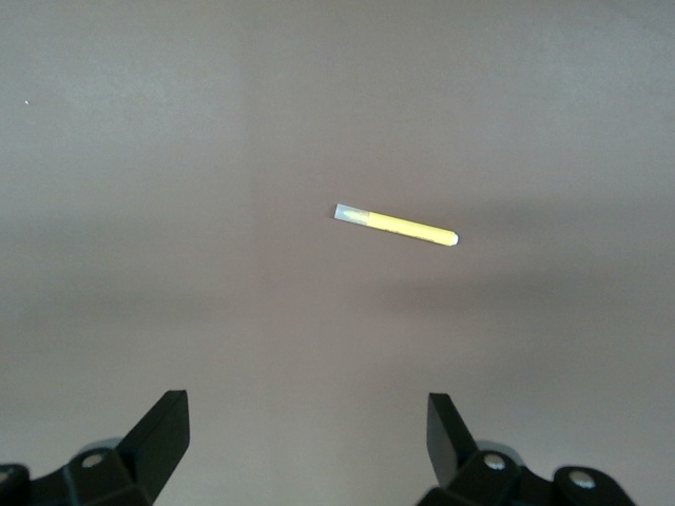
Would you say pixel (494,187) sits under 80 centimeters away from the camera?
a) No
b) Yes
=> b
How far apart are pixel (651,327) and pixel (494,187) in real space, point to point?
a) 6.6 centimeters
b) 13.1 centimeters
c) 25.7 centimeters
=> c
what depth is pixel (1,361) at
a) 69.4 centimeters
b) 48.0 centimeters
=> b
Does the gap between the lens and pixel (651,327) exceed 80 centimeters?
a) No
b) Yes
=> a
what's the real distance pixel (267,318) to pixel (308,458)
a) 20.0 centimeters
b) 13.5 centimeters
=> a
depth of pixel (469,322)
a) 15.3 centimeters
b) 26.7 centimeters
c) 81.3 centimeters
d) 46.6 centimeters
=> d
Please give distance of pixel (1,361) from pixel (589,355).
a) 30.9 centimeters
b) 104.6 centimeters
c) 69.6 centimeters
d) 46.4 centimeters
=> c
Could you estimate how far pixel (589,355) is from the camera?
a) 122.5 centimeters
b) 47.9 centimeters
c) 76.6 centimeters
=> b
